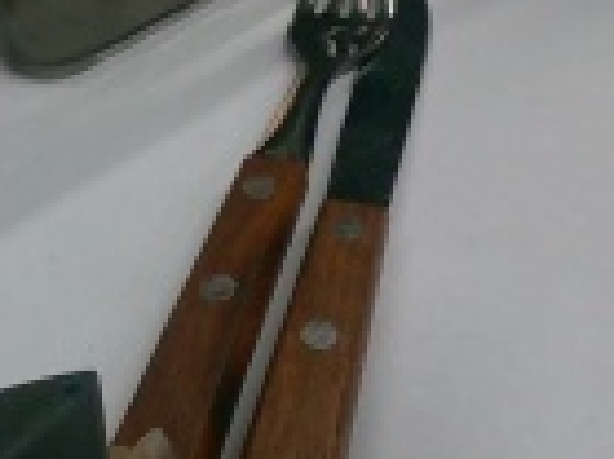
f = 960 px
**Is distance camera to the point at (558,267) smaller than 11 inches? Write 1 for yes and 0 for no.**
1

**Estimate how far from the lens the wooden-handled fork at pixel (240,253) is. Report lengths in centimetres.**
17.6 centimetres

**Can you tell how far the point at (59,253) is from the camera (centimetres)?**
18.9 centimetres

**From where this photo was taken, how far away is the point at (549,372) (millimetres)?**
169 millimetres

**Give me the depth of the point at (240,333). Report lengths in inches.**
6.4 inches

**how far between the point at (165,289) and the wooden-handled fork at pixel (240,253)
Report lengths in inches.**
0.7 inches

